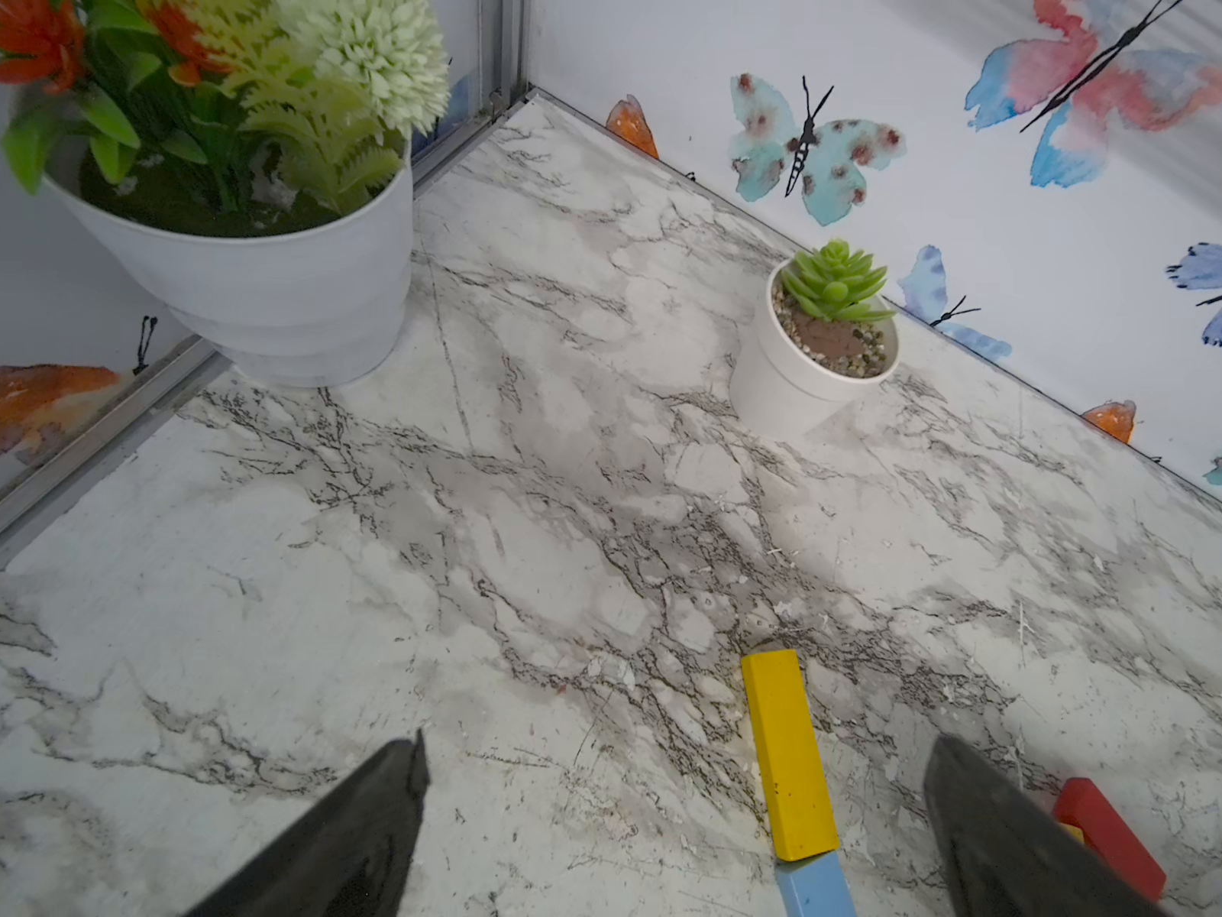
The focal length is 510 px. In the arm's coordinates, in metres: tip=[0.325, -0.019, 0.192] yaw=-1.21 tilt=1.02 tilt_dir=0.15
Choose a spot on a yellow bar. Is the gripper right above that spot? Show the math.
Yellow bar: pixel (797, 800)
Spot straight below the gripper: (544, 769)
Error right in the picture ≈ 0.126 m
Error up in the picture ≈ -0.013 m
Picture right, in the arm's axes = (cos(yaw), sin(yaw)) = (cos(-1.21), sin(-1.21)) = (0.353, -0.936)
Picture up, in the arm's axes = (-sin(yaw), cos(yaw)) = (0.936, 0.353)
Move = error right * picture right + error up * picture up = 0.126 * (0.353, -0.936) + (-0.013) * (0.936, 0.353) = (0.032, -0.123) m
New position = tip + move = (0.325, -0.019) + (0.032, -0.123) = (0.357, -0.142) m
Length of the move = sqrt(0.032^2 + (-0.123)^2) = 0.127 m
Lined up (within 0.02 m)? 0.127 >= 0.02, so no
